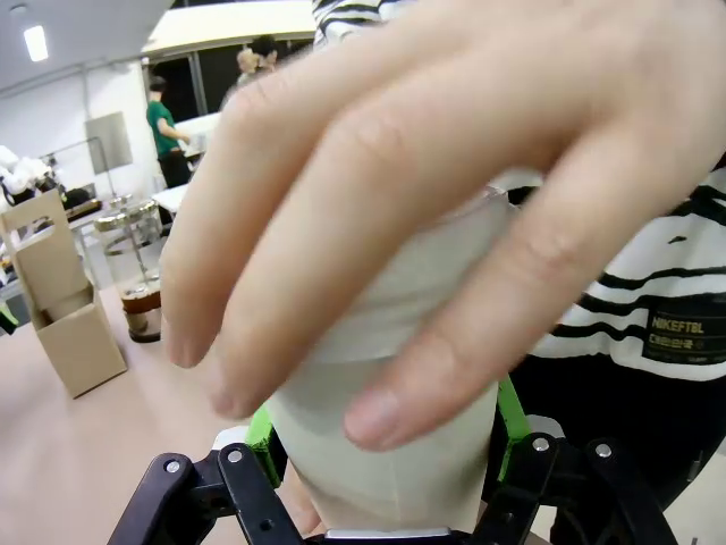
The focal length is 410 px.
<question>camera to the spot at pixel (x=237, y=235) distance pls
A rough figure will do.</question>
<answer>80 millimeters</answer>
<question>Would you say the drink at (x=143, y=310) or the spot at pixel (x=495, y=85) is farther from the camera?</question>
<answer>The drink at (x=143, y=310)</answer>
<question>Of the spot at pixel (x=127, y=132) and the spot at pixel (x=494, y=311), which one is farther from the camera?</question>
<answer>The spot at pixel (x=127, y=132)</answer>
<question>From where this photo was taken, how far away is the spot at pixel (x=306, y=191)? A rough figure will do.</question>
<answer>68 millimeters</answer>
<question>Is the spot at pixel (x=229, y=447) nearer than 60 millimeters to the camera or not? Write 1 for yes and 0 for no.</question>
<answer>0</answer>
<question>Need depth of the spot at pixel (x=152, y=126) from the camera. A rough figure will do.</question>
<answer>3539 millimeters</answer>
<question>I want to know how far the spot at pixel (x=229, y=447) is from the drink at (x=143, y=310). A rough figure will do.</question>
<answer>436 millimeters</answer>
